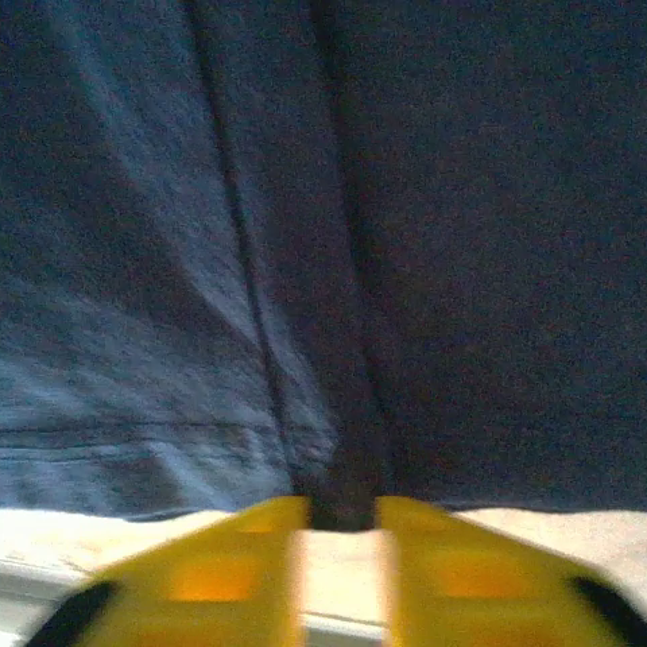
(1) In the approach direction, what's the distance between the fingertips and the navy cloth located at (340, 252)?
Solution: 1.2 cm
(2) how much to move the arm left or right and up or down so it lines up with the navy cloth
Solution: left by 0.0 cm, up by 4.6 cm
